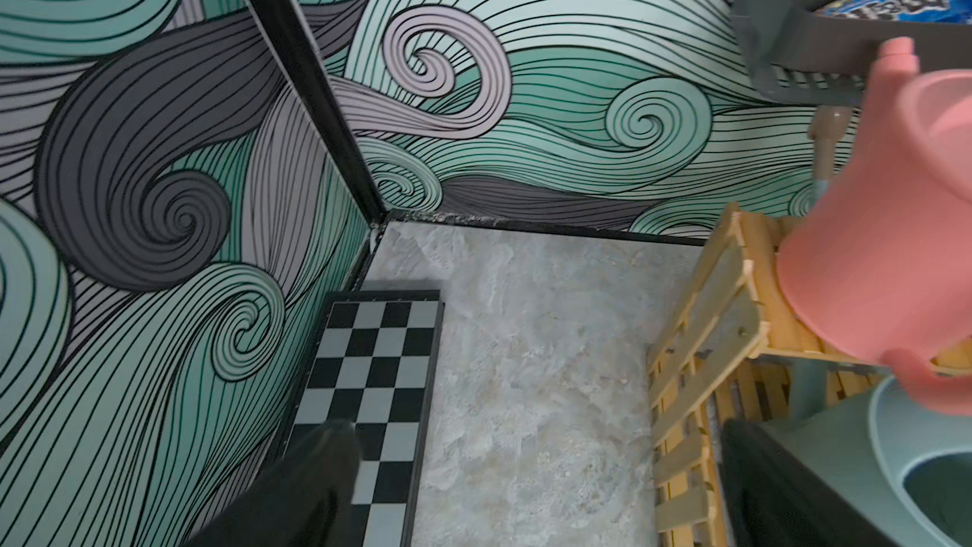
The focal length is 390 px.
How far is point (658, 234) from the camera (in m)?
0.651
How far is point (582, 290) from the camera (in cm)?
56.9
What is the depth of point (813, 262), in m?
0.225
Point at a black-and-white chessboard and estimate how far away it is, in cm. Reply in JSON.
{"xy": [369, 384], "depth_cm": 45.7}
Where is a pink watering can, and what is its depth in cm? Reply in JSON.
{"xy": [947, 231], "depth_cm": 16.1}
